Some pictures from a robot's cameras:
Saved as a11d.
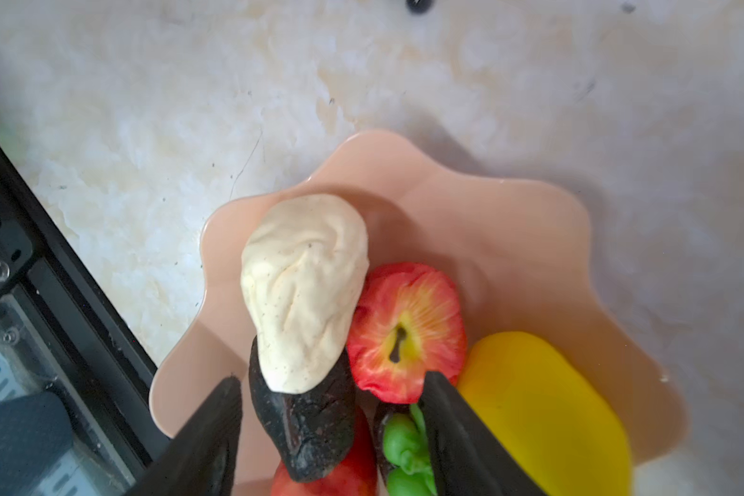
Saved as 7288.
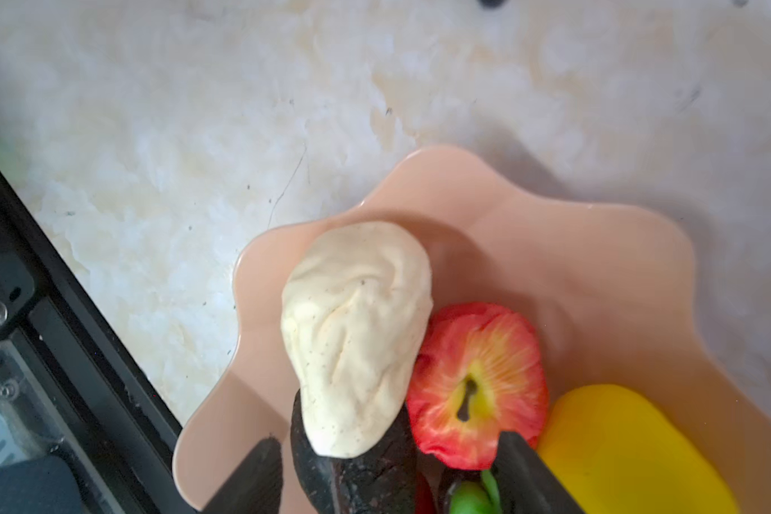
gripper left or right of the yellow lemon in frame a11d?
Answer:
Left
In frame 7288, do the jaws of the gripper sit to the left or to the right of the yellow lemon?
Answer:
Left
